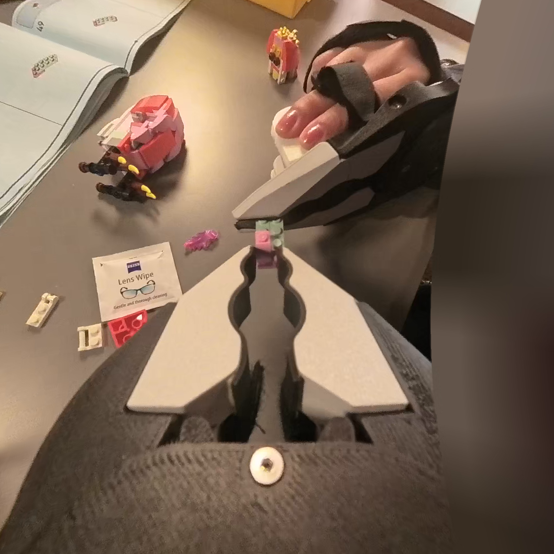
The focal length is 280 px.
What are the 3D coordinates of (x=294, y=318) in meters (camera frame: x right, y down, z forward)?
(0.007, 0.016, 0.108)

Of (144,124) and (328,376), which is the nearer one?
(328,376)

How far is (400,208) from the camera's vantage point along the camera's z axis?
0.874ft

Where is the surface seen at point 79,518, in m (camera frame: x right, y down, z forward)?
(-0.031, 0.038, 0.043)

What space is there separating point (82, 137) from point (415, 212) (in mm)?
313

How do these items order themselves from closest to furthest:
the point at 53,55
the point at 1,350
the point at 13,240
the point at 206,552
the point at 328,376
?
the point at 206,552, the point at 328,376, the point at 1,350, the point at 13,240, the point at 53,55

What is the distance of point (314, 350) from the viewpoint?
78mm

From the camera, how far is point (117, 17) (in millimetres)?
294

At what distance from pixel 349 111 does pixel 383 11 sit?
39.5 centimetres

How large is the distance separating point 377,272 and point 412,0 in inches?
17.13

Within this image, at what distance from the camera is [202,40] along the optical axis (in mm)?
314

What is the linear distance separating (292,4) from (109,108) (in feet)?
0.851

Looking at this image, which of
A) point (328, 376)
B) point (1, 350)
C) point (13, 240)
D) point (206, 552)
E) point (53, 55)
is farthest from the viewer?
point (53, 55)

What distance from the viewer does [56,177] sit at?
22.4cm

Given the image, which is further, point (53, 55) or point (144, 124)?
point (53, 55)

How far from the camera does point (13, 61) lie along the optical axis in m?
0.242

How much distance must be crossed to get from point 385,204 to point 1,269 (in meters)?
0.315

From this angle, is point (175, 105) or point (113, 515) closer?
point (113, 515)

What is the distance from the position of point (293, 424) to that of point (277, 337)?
5.8 cm

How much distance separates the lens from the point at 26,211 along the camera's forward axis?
0.210 metres

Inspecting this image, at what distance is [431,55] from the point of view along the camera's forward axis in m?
0.163

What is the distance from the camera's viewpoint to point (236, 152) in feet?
0.859

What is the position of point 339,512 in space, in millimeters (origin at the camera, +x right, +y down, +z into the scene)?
(10, 38, 45)
